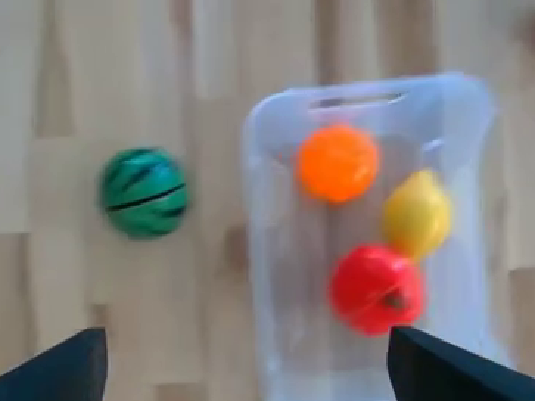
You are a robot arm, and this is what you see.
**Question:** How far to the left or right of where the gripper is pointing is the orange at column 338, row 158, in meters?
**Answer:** Right: 0.077 m.

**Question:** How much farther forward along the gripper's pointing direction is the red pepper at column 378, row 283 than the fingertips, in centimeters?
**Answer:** 18.9 cm.

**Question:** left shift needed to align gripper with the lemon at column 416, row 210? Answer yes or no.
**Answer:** No.

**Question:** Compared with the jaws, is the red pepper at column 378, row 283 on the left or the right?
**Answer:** Right.

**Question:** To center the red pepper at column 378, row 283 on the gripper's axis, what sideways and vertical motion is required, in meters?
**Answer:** Right: 0.102 m, down: 0.064 m.

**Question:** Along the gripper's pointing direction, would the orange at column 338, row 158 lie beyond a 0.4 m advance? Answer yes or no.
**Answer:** No.

